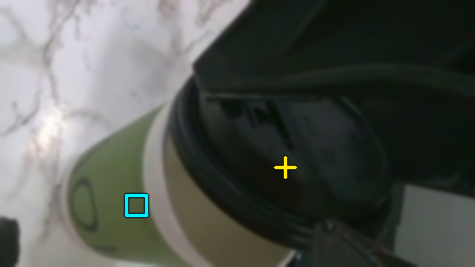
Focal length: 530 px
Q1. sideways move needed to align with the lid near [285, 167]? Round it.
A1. To be in line with the lid near [285, 167], the fingertips should slide 0.04 metres right.

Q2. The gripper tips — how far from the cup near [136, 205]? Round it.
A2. The gap between the jaw tips and the cup near [136, 205] is about 0.06 metres.

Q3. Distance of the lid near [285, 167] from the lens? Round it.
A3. Seen from the camera, the lid near [285, 167] lies at a depth of 0.17 metres.

